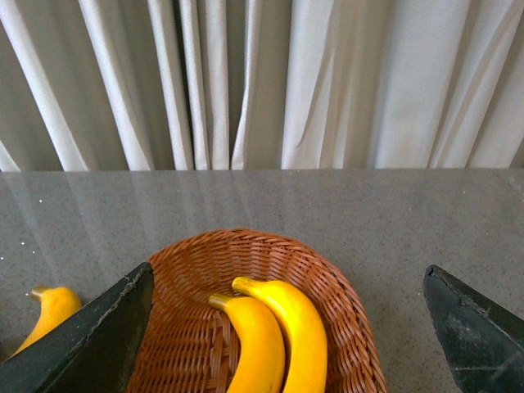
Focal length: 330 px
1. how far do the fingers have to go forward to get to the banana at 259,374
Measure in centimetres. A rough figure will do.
7 centimetres.
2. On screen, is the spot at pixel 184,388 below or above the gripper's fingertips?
The spot at pixel 184,388 appears below the gripper's fingertips in the picture.
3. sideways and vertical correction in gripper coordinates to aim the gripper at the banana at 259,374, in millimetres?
Move 10 millimetres left and 166 millimetres down.
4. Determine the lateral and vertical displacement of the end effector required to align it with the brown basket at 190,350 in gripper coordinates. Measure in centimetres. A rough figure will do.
Shift 8 centimetres left and 21 centimetres down.
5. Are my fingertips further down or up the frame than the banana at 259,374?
The fingertips are further up in the frame.
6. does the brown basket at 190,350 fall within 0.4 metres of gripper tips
yep
